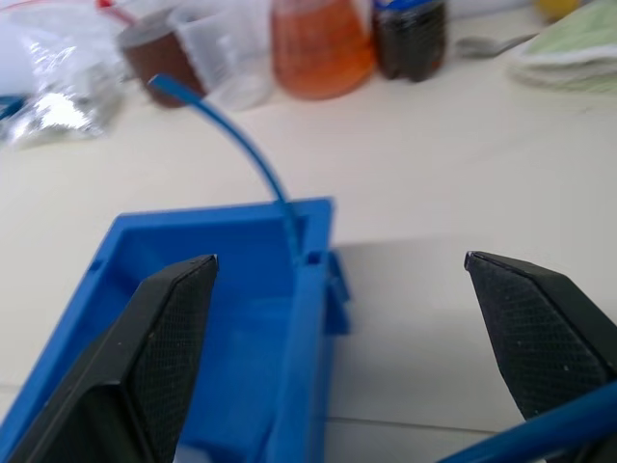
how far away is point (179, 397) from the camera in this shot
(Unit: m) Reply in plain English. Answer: The range from the camera to point (179, 397) is 0.074 metres.
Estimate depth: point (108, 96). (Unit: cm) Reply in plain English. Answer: The distance from the camera to point (108, 96) is 54.4 centimetres.
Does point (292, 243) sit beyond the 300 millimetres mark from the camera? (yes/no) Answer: no
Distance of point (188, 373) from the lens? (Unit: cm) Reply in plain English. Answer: Measured from the camera, point (188, 373) is 7.8 centimetres away.
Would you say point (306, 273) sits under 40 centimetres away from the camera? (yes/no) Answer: yes
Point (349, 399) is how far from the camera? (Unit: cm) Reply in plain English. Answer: Point (349, 399) appears at a camera distance of 20.0 centimetres.
